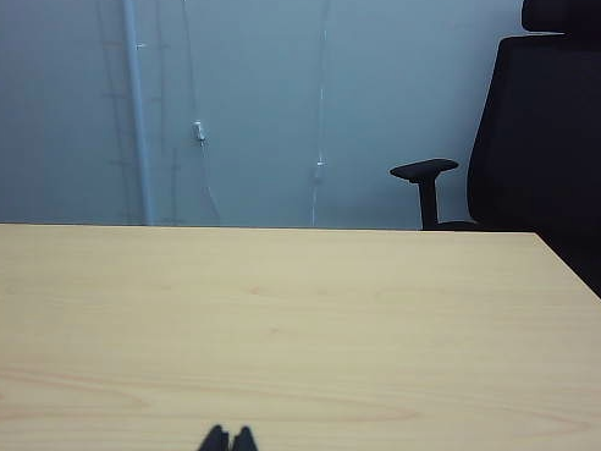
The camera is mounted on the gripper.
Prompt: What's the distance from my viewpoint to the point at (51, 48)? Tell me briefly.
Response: Its depth is about 186 cm.

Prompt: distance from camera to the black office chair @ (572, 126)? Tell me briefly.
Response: It's roughly 154 cm from the lens.

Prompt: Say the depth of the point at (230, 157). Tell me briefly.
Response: Somewhere near 198 cm.

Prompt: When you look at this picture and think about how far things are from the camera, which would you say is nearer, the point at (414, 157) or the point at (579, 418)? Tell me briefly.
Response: Going with the point at (579, 418).

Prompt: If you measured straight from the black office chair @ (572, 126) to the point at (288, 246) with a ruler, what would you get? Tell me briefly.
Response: About 115 cm.

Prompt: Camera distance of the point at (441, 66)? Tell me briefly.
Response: Around 187 cm.

